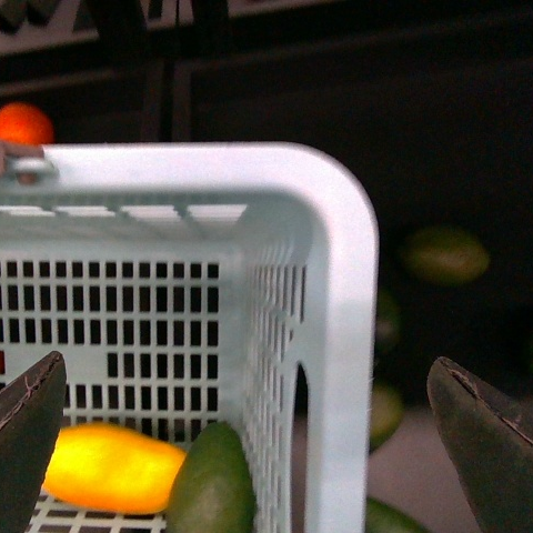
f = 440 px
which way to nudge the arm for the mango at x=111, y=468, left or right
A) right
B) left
B
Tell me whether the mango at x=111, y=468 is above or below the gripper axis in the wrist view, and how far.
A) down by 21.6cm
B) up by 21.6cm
A
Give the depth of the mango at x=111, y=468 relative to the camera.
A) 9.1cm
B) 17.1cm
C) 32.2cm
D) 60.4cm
C
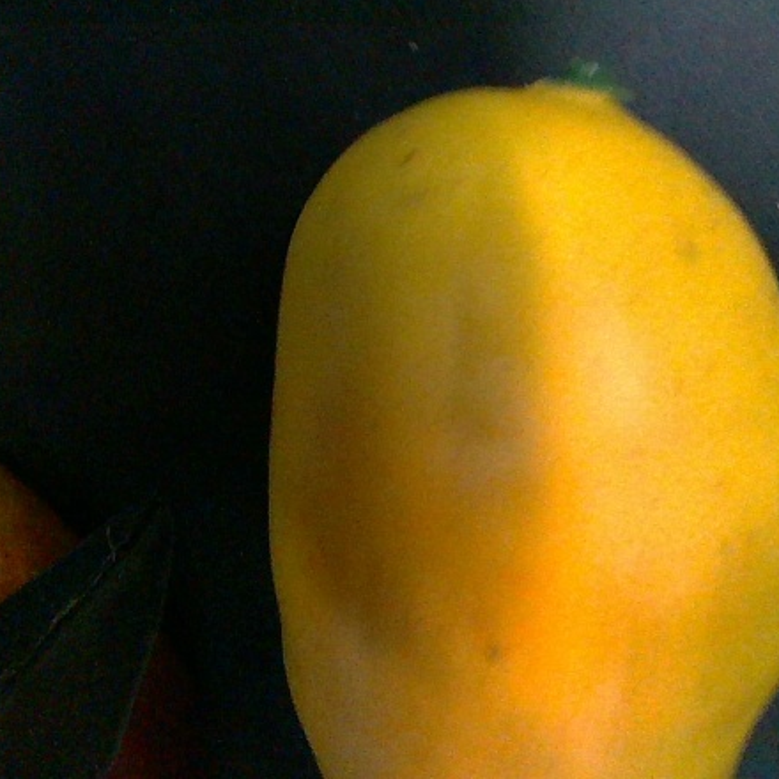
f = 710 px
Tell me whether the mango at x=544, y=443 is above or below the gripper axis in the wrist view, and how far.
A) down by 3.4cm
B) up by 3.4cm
B
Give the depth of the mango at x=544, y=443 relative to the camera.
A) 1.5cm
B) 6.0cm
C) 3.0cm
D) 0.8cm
B
